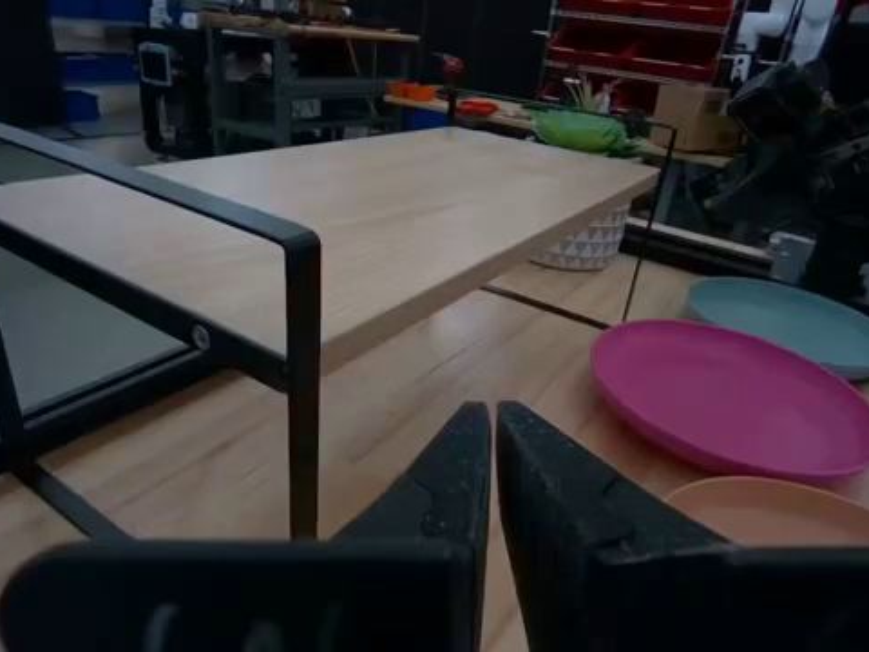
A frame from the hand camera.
I want to touch the orange plate located at (763, 513). How should I move, in my own frame in cm? Roughly is fine. Just the number. Count right and up and forward as positive.
Answer: +17, -15, +18
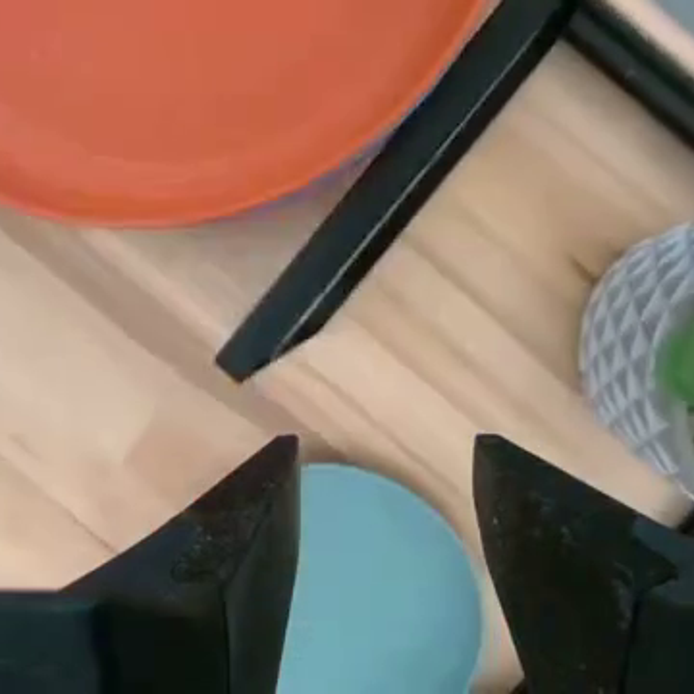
I want to touch the orange plate located at (128, 112). How should I move, in my own frame in cm? Roughly is fine. Just the number. Positive means right and up and forward.
Answer: -7, +6, +10
